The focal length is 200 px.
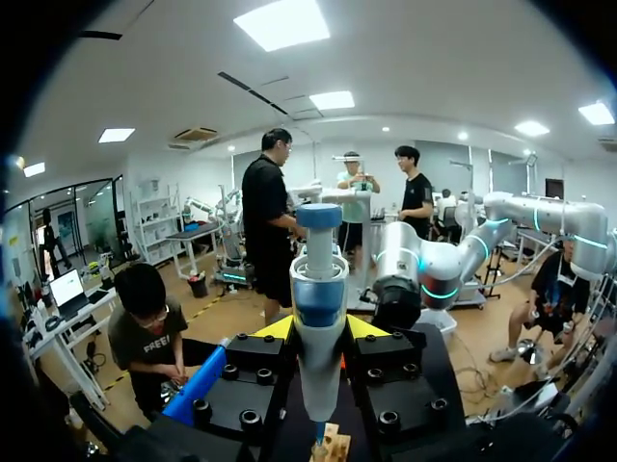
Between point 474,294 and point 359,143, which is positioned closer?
point 474,294

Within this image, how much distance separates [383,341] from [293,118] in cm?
395.7

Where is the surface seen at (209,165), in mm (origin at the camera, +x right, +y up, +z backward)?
(-3174, 2217, -5109)

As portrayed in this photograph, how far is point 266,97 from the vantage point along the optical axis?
2.254m

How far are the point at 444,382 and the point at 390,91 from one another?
3060mm

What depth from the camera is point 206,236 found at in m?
4.203

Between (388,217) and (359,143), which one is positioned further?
(359,143)

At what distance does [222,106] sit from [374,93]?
85.39 inches

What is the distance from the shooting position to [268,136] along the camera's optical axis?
3.952ft

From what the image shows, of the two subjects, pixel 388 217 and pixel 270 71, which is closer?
pixel 270 71

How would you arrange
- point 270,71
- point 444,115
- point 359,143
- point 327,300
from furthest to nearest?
point 359,143, point 444,115, point 270,71, point 327,300

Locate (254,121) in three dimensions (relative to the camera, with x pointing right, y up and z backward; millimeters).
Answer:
(-1158, 2189, -3181)

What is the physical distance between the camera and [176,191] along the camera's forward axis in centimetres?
380.3

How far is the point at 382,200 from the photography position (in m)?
4.937

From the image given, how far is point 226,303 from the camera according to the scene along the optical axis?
7.372ft

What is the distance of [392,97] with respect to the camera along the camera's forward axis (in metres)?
2.309

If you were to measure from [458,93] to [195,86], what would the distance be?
10.760 ft

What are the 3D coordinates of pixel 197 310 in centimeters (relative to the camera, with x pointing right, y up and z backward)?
(-146.3, -84.9, -206.5)

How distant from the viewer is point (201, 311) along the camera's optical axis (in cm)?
204.6

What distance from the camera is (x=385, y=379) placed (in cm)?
6.7

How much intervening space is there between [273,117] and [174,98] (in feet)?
6.169

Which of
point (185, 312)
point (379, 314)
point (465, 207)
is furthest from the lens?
point (465, 207)

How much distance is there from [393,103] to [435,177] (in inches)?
107.18
